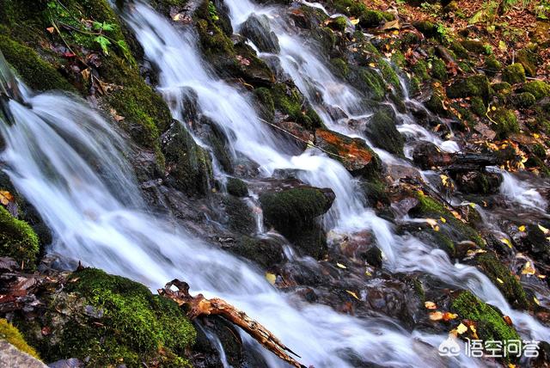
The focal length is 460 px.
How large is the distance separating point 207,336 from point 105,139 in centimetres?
237

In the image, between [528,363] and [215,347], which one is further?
[528,363]

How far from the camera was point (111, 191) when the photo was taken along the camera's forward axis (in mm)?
4352

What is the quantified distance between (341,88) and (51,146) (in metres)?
6.85

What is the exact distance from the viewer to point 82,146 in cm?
430

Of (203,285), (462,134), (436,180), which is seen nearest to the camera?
(203,285)

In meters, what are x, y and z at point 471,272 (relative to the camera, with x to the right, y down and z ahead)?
(2.51, 1.14, 5.92)

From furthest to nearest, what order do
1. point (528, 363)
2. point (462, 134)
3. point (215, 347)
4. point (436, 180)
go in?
point (462, 134) → point (436, 180) → point (528, 363) → point (215, 347)

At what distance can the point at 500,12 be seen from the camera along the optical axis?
652 inches

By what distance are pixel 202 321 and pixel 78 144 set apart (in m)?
2.18

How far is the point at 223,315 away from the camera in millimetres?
3275

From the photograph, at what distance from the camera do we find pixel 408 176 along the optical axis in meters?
8.02

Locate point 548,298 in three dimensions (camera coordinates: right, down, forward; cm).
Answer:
(381, 160, 645)

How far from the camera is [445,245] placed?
6316 millimetres

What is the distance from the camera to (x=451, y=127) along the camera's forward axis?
10641mm

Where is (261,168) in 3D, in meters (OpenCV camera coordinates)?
(-0.18, -0.21, 6.42)

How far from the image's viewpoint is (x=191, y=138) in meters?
5.38

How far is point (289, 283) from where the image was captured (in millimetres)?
4672

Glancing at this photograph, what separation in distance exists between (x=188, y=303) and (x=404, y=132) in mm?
7509

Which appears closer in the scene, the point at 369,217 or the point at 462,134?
the point at 369,217

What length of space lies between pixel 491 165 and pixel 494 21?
31.3ft

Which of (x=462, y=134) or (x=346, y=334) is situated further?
(x=462, y=134)

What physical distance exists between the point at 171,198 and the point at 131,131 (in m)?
0.82
